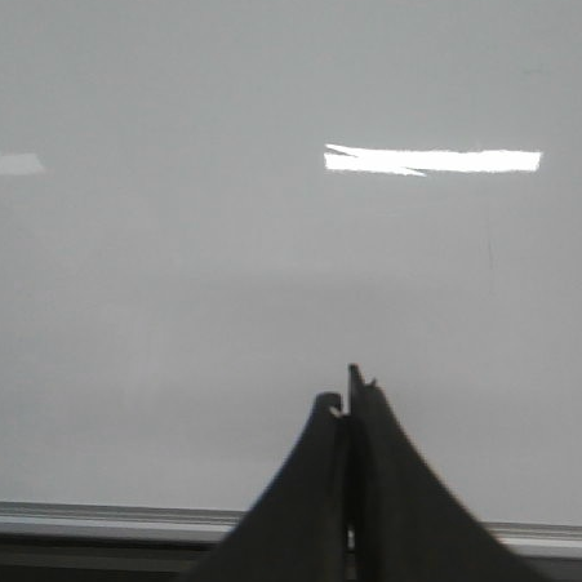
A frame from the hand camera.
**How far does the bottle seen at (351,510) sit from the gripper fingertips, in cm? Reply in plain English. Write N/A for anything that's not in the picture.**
N/A

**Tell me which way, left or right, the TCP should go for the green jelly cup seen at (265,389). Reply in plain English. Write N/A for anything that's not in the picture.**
N/A

**Before grasping the board seen at (190,293), does the gripper need to go left? Write N/A for anything that's not in the picture.**
Yes.

